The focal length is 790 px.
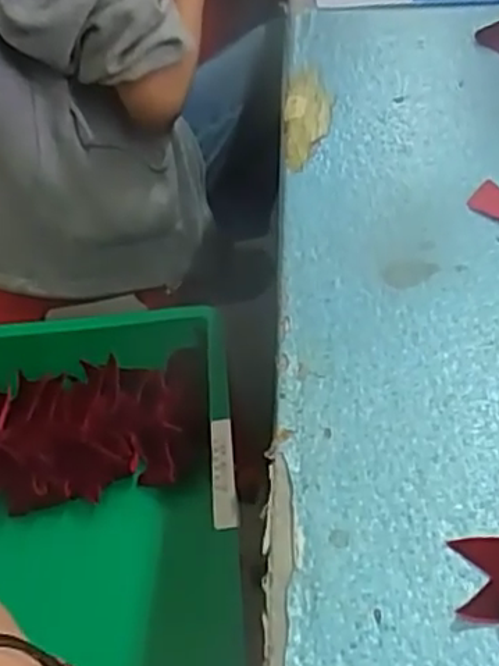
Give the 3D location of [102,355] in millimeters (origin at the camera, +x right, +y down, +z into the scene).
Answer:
(-134, 20, 741)

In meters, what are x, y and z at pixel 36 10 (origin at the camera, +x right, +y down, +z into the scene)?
(-0.185, -0.283, 0.711)

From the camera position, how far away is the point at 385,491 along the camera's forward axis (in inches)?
14.36

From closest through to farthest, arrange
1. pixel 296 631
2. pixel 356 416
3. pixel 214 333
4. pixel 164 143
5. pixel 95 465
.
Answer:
pixel 296 631 < pixel 356 416 < pixel 95 465 < pixel 214 333 < pixel 164 143

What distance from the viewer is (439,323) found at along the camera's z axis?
45.0 cm

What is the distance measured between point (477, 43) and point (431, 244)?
13.90 inches

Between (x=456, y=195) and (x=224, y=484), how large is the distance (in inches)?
10.65

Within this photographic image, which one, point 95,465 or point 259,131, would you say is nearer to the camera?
point 95,465

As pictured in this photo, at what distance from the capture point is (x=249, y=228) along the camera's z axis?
118.2cm

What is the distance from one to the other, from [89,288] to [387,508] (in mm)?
612

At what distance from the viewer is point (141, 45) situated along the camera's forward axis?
747 millimetres

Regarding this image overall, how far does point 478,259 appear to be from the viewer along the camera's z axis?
495 millimetres

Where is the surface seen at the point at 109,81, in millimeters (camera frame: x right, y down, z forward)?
(-133, -241, 769)

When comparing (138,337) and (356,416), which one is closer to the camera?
(356,416)

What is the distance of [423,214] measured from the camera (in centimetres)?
54.6

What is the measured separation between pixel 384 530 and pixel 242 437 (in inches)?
44.34

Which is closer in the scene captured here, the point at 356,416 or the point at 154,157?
the point at 356,416

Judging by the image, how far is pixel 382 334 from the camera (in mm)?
446

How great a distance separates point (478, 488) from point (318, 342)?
12.6 cm

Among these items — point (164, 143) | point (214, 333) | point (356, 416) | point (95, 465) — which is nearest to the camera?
point (356, 416)

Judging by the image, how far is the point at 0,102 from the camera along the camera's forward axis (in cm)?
77.0

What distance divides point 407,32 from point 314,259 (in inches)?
15.64

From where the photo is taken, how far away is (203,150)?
0.972 m
